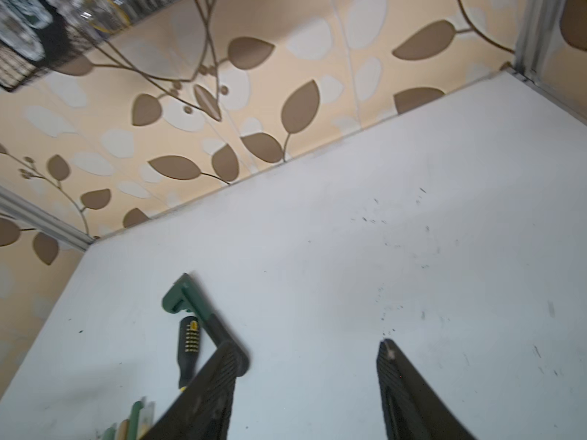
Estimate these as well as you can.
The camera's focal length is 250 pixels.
<question>How far from the camera would you say the point at x=552, y=18 is? Report lengths in inches. Format: JSON</question>
<answer>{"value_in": 15}</answer>
<question>For this photo, is the point at x=420, y=365 or the point at x=491, y=224 closer to the camera? Format: JSON</question>
<answer>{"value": "point at x=420, y=365"}</answer>
<question>Find the distance between the point at x=546, y=238 and the camera. Report lengths in inches. Format: JSON</question>
<answer>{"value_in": 10}</answer>
<question>What is the distance between the camera and the point at x=325, y=87? Report lengths in inches. Format: JSON</question>
<answer>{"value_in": 19}</answer>
<question>how far the point at x=420, y=365 from the point at x=552, y=18
Report lengths in inches. Format: JSON</question>
<answer>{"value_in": 22}</answer>
<question>Pick the farther one: the point at x=29, y=105 or the point at x=505, y=164. Format: JSON</question>
<answer>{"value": "point at x=29, y=105"}</answer>
<question>Give an estimate of the distance between the point at x=505, y=164 and the point at x=491, y=224. Report lengths in inches. Format: JSON</question>
<answer>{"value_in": 4}</answer>
